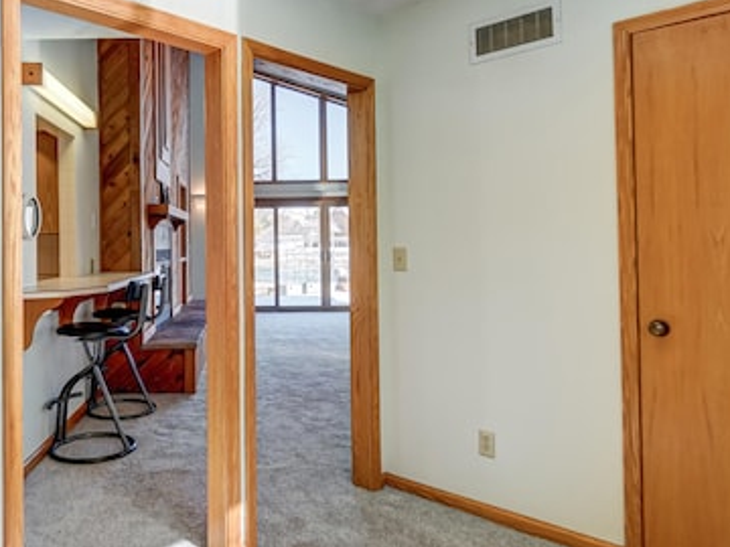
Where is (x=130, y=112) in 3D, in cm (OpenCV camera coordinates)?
(-203, -140, 460)

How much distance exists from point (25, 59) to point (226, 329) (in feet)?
7.18

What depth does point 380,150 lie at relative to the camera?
303 centimetres

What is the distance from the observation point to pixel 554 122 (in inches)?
101

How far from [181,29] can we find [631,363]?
6.98ft

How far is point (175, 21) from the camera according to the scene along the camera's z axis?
1.95 metres

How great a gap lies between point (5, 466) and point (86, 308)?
2.84 m

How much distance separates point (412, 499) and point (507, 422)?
0.63 m

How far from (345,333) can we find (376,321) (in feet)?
18.3

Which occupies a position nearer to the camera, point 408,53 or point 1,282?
point 1,282

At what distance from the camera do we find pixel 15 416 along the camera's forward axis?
60.5 inches

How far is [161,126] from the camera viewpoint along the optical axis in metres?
6.35

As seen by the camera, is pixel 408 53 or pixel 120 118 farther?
pixel 120 118

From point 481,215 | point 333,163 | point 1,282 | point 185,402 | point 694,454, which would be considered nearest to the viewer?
point 1,282

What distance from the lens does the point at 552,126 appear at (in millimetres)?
2582

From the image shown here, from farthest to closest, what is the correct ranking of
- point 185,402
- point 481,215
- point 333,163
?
point 333,163 > point 185,402 > point 481,215

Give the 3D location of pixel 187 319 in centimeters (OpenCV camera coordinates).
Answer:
(-203, 52, 629)

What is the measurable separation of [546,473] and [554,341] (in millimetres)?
561

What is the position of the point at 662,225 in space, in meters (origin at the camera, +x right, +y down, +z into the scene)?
(1.07, -0.19, 2.38)

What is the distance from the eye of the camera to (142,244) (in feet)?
16.2

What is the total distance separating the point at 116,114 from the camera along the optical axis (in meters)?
4.60

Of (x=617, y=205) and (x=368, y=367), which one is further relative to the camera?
(x=368, y=367)

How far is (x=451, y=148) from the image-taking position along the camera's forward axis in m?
2.86
